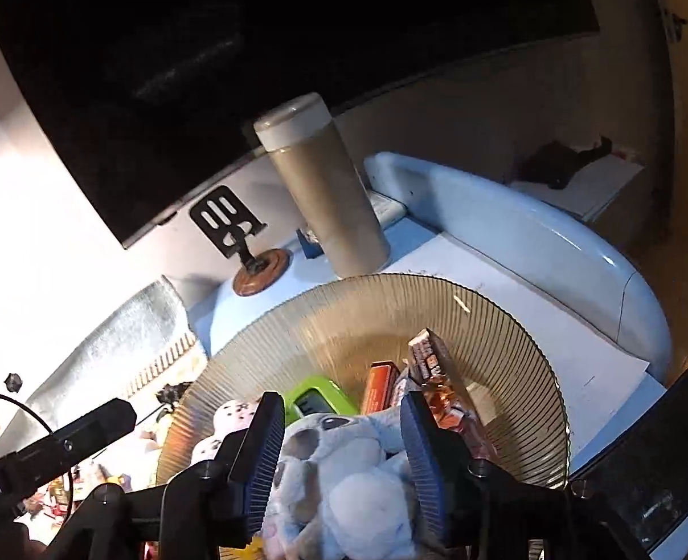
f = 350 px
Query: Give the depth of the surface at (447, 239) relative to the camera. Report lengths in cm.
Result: 39.0
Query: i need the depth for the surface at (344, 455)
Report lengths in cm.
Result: 16.9
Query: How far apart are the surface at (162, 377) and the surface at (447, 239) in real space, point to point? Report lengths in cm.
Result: 40.0
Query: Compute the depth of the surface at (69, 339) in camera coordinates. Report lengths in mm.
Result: 440
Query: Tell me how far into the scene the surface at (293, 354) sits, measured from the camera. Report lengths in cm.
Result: 30.2
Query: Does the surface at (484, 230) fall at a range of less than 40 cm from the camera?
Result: yes
